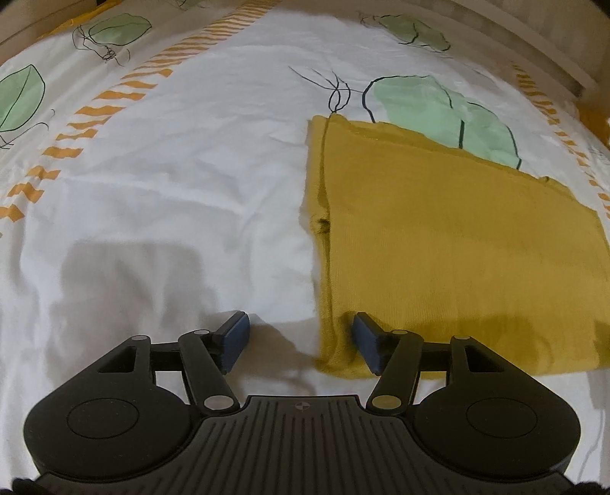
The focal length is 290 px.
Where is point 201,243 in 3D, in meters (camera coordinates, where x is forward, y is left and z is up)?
(0.163, 0.060, 0.007)

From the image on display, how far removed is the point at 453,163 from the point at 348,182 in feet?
0.387

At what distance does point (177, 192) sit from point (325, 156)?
0.374 feet

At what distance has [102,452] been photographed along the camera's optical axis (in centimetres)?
3.7

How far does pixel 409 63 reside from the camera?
403 millimetres

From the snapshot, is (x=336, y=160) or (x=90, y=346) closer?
(x=90, y=346)

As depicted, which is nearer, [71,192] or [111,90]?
[71,192]

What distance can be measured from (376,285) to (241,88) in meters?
0.264

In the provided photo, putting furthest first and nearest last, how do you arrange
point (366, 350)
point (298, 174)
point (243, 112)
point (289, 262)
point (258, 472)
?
point (243, 112) > point (298, 174) > point (289, 262) > point (366, 350) > point (258, 472)

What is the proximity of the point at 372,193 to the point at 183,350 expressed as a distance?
161 mm

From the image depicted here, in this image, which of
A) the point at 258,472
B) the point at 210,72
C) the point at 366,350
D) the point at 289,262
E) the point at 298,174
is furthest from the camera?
the point at 210,72

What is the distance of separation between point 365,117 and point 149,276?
264 mm

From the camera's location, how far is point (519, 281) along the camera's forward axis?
6.75 inches

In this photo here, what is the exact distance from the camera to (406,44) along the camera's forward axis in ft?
1.549

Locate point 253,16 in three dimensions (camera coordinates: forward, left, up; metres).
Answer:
(0.463, 0.107, 0.538)

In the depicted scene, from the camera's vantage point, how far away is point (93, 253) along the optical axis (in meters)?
0.149

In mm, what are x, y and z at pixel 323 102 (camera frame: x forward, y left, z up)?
(288, -25, 173)

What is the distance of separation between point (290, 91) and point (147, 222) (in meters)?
0.225

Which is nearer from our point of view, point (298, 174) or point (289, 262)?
point (289, 262)

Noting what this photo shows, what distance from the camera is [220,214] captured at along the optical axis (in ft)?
0.581

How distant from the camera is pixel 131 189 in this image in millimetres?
180

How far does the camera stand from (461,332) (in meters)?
0.147

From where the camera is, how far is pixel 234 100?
0.263m
